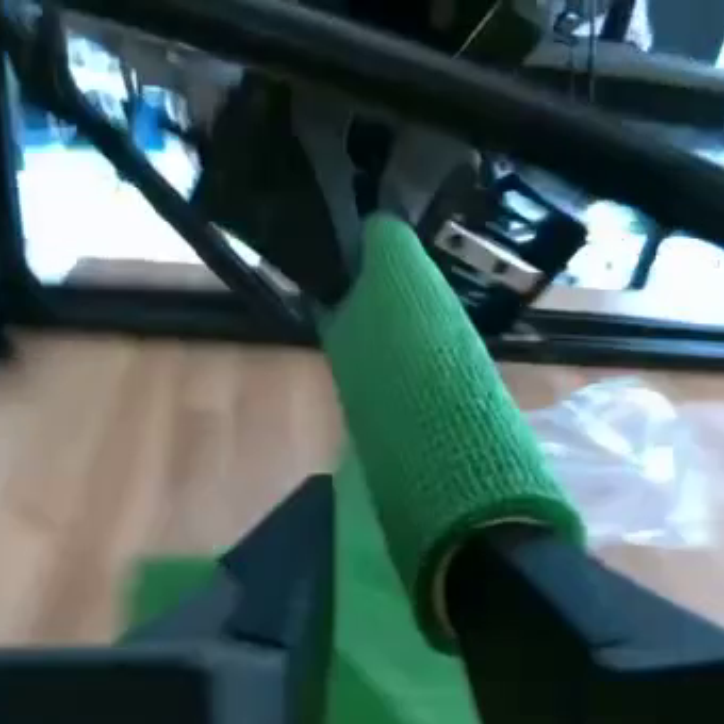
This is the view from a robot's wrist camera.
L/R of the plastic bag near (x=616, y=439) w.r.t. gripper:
Right
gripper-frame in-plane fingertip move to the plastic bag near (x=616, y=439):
8.0 inches right and 6.3 inches down
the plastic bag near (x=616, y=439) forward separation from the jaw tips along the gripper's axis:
14.4 inches
